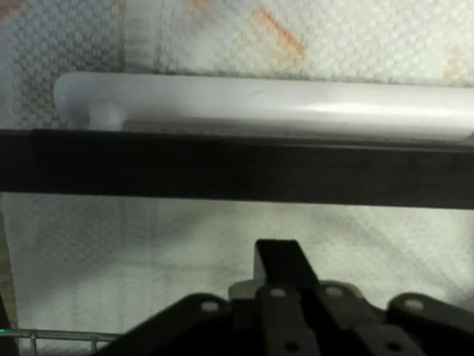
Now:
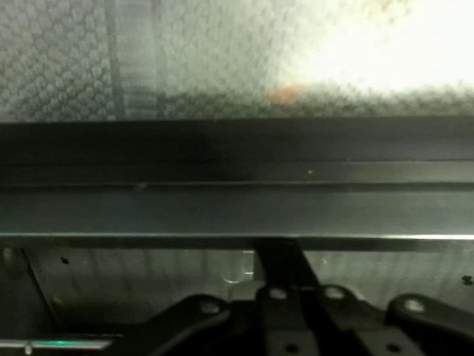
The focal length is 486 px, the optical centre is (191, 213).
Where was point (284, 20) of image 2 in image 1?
hidden
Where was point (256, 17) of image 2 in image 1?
hidden
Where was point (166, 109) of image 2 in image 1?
out of view
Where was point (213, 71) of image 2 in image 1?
hidden
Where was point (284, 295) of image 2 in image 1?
on the gripper
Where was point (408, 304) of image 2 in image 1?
on the gripper
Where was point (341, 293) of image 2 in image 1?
on the gripper
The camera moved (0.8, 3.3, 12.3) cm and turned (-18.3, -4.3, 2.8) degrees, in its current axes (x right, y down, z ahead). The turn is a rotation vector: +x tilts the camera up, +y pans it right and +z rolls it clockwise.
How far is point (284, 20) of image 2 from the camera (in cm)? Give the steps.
Same point in image 1: hidden, so can't triangulate
Depth ≈ 15.5 cm
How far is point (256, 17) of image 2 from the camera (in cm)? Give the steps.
Same point in image 1: hidden, so can't triangulate
Depth ≈ 15.5 cm
